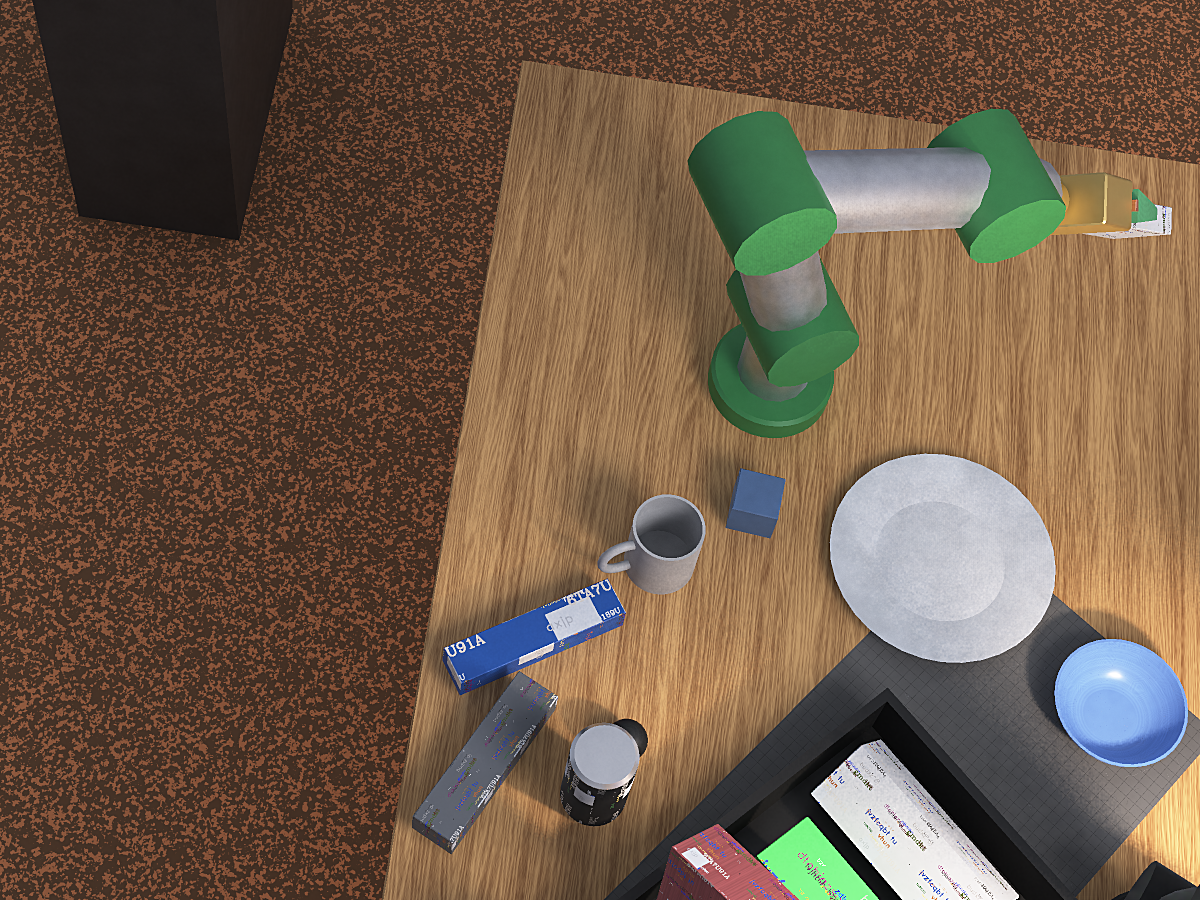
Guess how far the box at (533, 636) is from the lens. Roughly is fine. Estimated at 2.1 m.
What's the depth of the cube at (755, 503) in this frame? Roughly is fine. The depth is 2.2 m.
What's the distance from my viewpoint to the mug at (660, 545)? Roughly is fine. 2.2 m, roughly.
